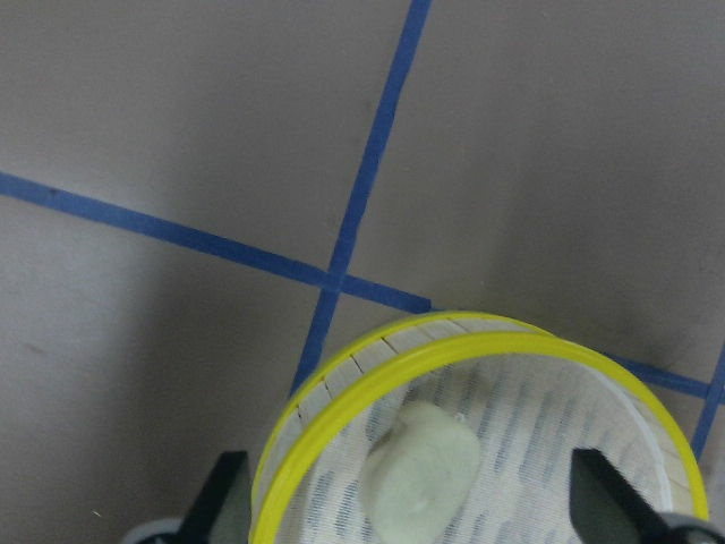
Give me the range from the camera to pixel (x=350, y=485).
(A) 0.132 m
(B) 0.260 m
B
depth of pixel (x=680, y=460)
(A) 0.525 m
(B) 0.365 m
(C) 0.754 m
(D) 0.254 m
D
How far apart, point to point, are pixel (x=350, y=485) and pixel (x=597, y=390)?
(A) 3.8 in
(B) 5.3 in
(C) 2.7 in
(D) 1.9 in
B
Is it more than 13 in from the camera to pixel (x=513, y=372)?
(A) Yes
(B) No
B
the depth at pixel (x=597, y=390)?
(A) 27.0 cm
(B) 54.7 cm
A
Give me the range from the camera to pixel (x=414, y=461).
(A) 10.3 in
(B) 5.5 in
A
